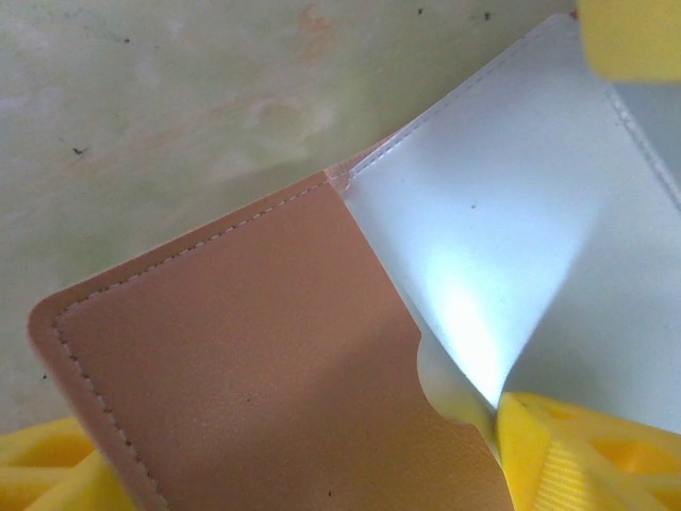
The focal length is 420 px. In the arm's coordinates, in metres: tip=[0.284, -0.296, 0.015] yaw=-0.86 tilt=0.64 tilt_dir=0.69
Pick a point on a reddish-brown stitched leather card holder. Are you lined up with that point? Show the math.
Reddish-brown stitched leather card holder: at (246, 363)
Going straight down, the gripper lands at: (345, 385)
Gap right in the image: about -0.017 m
Gap up in the image: about 0.008 m
Image right, in the arm's axes = (cos(yaw), sin(yaw)) = (cos(-0.86), sin(-0.86)) = (0.652, -0.758)
Image up, in the arm's axes = (-sin(yaw), cos(yaw)) = (0.758, 0.652)
Move = gap right * image right + gap up * image up = -0.017 * (0.652, -0.758) + 0.008 * (0.758, 0.652) = (-0.005, 0.018) m
New position = tip + move = (0.284, -0.296) + (-0.005, 0.018) = (0.279, -0.278) m
Distance to move = sqrt((-0.005)^2 + 0.018^2) = 0.019 m
Lined up (within 0.02 m)? 0.019 < 0.02, so yes
